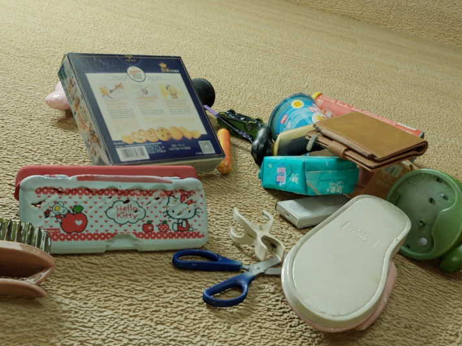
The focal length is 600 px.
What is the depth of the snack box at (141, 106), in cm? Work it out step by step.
Edge pixels: (66, 54), (223, 157)
Actual size across the line of sight ≈ 25.9 cm
Size in the image = √((223 − 66)² + (157 − 54)²) = 188 px
Distance from the camera = focal length × actual size / size in the image = 600 × 25.9 / 188 = 82.7 cm
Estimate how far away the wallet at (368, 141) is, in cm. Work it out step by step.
Edge pixels: (307, 134), (427, 145)
Actual size across the line of sight ≈ 16.1 cm
Size in the image = √((427 − 307)² + (145 − 134)²) = 121 px
Distance from the camera = focal length × actual size / size in the image = 600 × 16.1 / 121 = 79.8 cm
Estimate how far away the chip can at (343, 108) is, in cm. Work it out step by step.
Edge pixels: (311, 96), (423, 138)
Actual size across the line of sight ≈ 21.9 cm
Size in the image = √((423 − 311)² + (138 − 96)²) = 120 px
Distance from the camera = focal length × actual size / size in the image = 600 × 21.9 / 120 = 109.5 cm
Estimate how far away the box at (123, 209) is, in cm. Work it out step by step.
Edge pixels: (19, 211), (207, 211)
Actual size across the line of sight ≈ 21.1 cm
Size in the image = 207 − 19 = 188 px
Distance from the camera = focal length × actual size / size in the image = 600 × 21.1 / 188 = 67.3 cm
